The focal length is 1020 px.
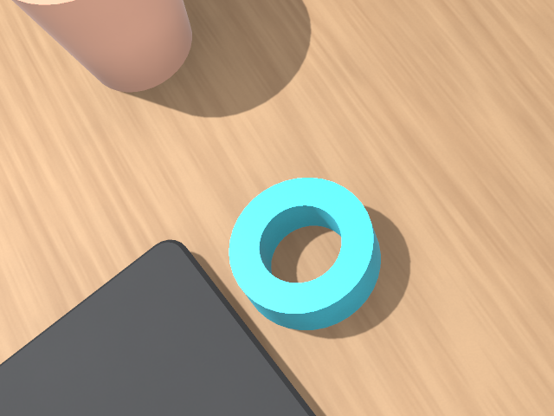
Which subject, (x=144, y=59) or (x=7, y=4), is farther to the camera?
(x=7, y=4)

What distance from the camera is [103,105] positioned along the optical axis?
1.513ft

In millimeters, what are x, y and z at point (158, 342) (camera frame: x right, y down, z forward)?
(-45, 52, 391)

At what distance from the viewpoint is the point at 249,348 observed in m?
0.381

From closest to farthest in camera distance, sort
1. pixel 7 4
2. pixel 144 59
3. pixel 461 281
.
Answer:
pixel 461 281, pixel 144 59, pixel 7 4

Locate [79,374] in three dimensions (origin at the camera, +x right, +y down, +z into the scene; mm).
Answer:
(-76, 64, 393)

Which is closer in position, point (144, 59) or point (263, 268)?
point (263, 268)

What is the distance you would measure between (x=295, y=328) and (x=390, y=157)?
8.1cm

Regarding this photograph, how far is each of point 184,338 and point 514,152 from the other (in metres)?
0.148

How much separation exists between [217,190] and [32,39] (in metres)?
0.132

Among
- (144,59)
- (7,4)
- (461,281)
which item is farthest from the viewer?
(7,4)

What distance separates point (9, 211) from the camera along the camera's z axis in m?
0.448

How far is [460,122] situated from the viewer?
41.5cm

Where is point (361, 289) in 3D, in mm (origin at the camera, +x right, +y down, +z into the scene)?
(31, 30, 381)

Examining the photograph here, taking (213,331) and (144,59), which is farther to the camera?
(144,59)

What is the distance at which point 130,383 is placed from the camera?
38.6 cm

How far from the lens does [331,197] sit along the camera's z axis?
1.287 feet

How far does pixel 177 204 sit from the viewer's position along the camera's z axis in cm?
43.0

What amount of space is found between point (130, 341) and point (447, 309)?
4.80 inches

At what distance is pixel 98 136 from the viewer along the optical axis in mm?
454

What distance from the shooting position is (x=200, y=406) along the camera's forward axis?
1.233 feet

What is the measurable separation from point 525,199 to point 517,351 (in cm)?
6.1

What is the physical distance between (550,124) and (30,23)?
25.0cm
